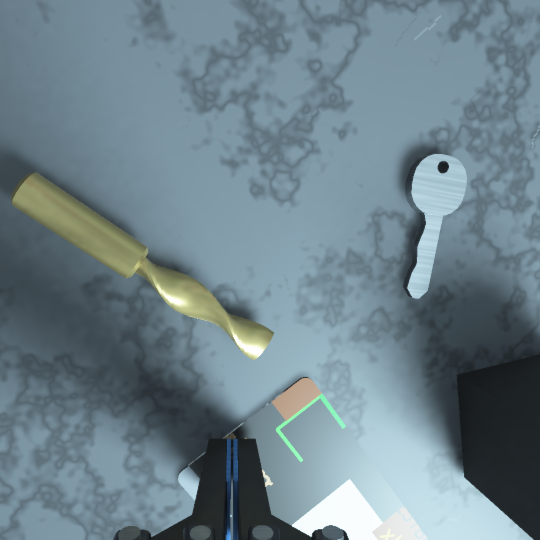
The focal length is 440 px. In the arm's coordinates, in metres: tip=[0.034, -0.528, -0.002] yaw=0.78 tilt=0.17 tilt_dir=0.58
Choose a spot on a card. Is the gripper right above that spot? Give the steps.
Card: at (316, 470)
Where the gripper would land: (231, 462)
Error right in the picture: about 0.029 m
Error up in the picture: about -0.006 m
Picture right, in the arm's axes = (cos(yaw), sin(yaw)) = (cos(0.78), sin(0.78)) = (0.711, 0.703)
Picture up, in the arm's axes = (-sin(yaw), cos(yaw)) = (-0.703, 0.711)
Move = error right * picture right + error up * picture up = 0.029 * (0.711, 0.703) + (-0.006) * (-0.703, 0.711) = (0.025, 0.016) m
Target = tip + move = (0.034, -0.528) + (0.025, 0.016) = (0.059, -0.512) m
Distance to move = sqrt(0.025^2 + 0.016^2) = 0.030 m
Lined up (within 0.02 m)? 0.030 >= 0.02, so no
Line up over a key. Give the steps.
Key: at (432, 206)
Where the gripper would land: (231, 462)
Error right in the picture: about 0.063 m
Error up in the picture: about 0.084 m
Picture right, in the arm's axes = (cos(yaw), sin(yaw)) = (cos(0.78), sin(0.78)) = (0.711, 0.703)
Picture up, in the arm's axes = (-sin(yaw), cos(yaw)) = (-0.703, 0.711)
Move = error right * picture right + error up * picture up = 0.063 * (0.711, 0.703) + 0.084 * (-0.703, 0.711) = (-0.014, 0.104) m
Target = tip + move = (0.034, -0.528) + (-0.014, 0.104) = (0.020, -0.424) m
Distance to move = sqrt((-0.014)^2 + 0.104^2) = 0.105 m
Lined up already (within 0.02 m)? 0.105 >= 0.02, so no
